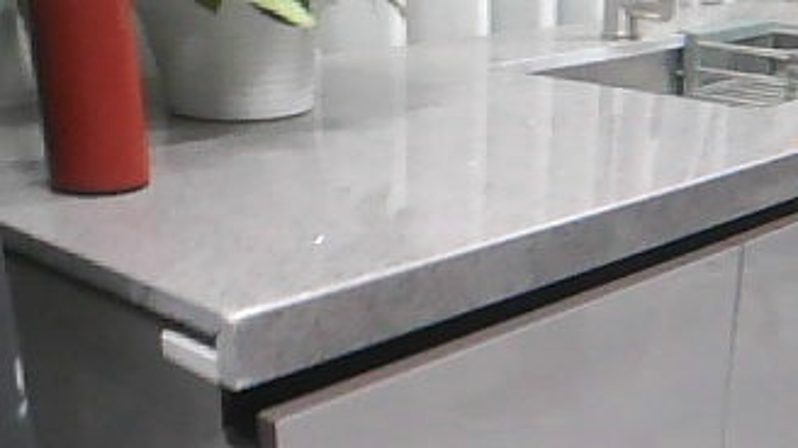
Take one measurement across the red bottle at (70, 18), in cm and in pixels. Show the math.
Real size ~ 7.0 cm
Opposite edges: (27, 24), (133, 10)
Size in the image = sqrt((133 - 27)**2 + (24 - 10)**2) = 107 px
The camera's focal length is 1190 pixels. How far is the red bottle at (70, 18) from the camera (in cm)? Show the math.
Depth = focal length * real size / size in the image = 1190 * 7.0 / 107 = 77.9 cm
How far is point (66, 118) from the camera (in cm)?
83.2
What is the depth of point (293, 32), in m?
1.06
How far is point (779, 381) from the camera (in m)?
1.14
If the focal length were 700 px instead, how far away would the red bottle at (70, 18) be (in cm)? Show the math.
Depth = focal length * real size / size in the image = 700 * 7.0 / 107 = 45.8 cm
